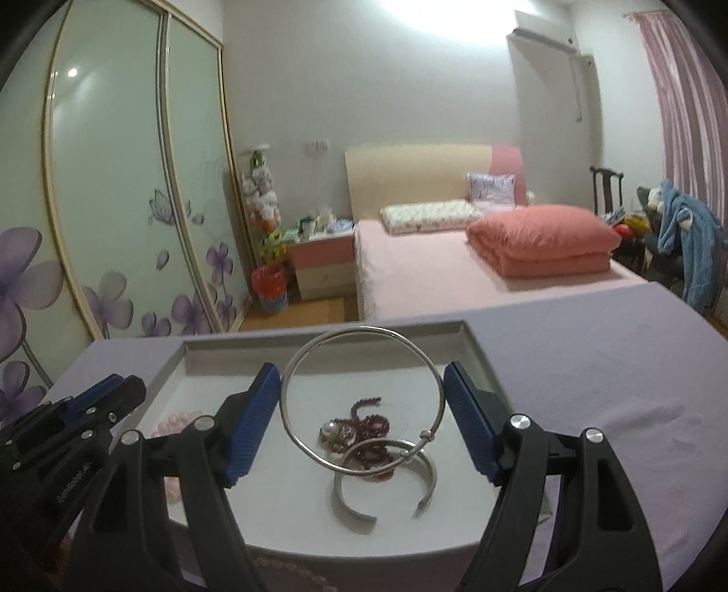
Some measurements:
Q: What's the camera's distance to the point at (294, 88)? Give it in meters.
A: 1.594 m
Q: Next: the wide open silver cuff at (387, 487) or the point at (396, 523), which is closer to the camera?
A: The point at (396, 523)
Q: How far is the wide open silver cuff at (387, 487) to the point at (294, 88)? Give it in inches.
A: 89.1 in
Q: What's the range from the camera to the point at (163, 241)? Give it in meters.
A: 1.057 m
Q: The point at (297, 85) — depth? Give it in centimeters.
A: 158.4 cm
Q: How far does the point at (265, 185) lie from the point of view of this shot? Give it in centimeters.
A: 174.0 cm
